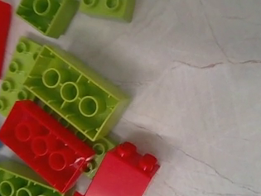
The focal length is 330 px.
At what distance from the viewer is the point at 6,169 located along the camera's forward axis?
0.231 m

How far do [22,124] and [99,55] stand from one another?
0.073m

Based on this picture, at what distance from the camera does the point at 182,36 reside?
0.719 feet

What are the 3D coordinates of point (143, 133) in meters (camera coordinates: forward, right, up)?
(0.228, 0.009, -0.025)

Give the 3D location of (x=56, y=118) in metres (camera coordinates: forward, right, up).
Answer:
(0.228, -0.053, -0.015)

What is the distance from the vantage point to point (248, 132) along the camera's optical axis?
0.693ft

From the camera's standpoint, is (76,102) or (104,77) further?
(104,77)

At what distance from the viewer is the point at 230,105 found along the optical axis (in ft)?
0.700

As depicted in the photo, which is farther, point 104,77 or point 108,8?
point 104,77

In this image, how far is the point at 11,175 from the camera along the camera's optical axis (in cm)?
24.0

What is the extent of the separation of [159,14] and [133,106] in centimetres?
6.4

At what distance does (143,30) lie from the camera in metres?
0.226

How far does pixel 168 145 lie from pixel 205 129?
2.6 centimetres

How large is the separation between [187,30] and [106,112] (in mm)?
75

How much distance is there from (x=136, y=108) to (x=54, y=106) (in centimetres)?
5.6

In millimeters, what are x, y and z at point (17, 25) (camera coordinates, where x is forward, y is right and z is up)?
(250, -90, 58)

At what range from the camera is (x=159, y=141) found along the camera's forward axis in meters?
0.225

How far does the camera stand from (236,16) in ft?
0.692

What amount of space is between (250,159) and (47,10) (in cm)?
16.3

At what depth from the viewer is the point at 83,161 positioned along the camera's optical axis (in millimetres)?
204
